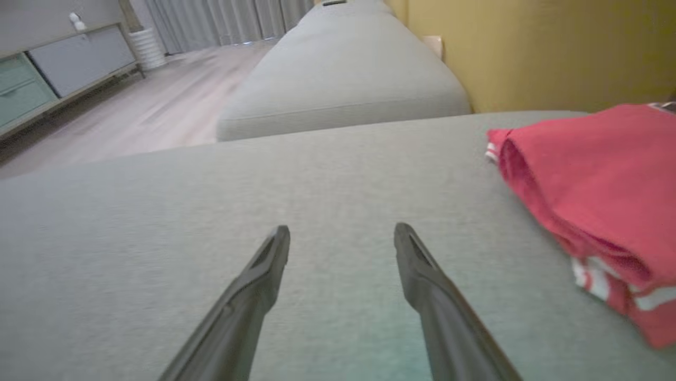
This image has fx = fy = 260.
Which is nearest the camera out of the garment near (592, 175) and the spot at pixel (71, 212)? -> The garment near (592, 175)
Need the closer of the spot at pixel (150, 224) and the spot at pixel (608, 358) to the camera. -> The spot at pixel (608, 358)
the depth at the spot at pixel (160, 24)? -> About 123.8 inches
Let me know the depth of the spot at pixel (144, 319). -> About 6.6 inches
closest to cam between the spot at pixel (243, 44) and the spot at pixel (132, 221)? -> The spot at pixel (132, 221)
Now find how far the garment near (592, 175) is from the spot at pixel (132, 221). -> About 14.7 inches
